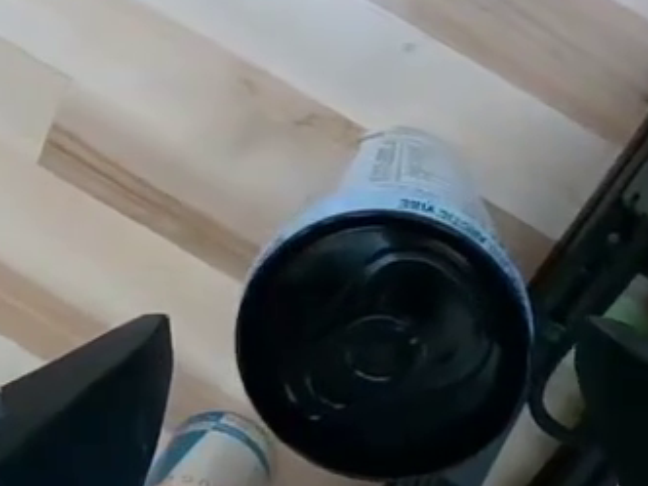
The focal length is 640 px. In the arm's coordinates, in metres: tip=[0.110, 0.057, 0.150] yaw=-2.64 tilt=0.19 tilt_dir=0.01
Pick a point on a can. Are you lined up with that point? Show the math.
Can: pixel (387, 311)
Where the gripper would land: (378, 331)
Gap right in the image ≈ 0.001 m
Gap up in the image ≈ 0.004 m
Image right, in the arm's axes = (cos(yaw), sin(yaw)) = (cos(-2.64), sin(-2.64)) = (-0.877, -0.481)
Image up, in the arm's axes = (-sin(yaw), cos(yaw)) = (0.481, -0.877)
Move = gap right × image right + gap up × image up = 0.001 × (-0.877, -0.481) + 0.004 × (0.481, -0.877) = (0.001, -0.004) m
Goal = tip + move = (0.110, 0.057) + (0.001, -0.004) = (0.111, 0.053) m
Distance to move = √(0.001² + (-0.004)²) = 0.004 m
Lined up (within 0.02 m)? 0.004 < 0.02, so yes
